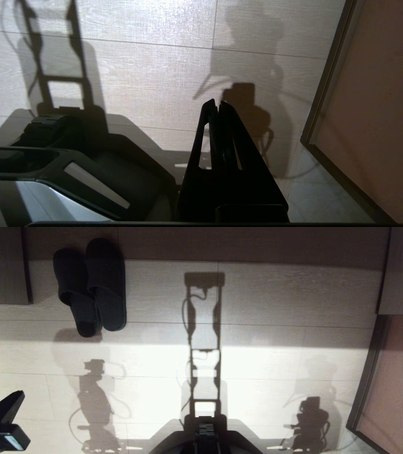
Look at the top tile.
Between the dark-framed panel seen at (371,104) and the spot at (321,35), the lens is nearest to the dark-framed panel seen at (371,104).
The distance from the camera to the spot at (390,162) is 29 centimeters.
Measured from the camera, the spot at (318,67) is 44 centimeters away.
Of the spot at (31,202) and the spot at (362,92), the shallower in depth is the spot at (31,202).
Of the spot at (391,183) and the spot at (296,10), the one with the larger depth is the spot at (296,10).
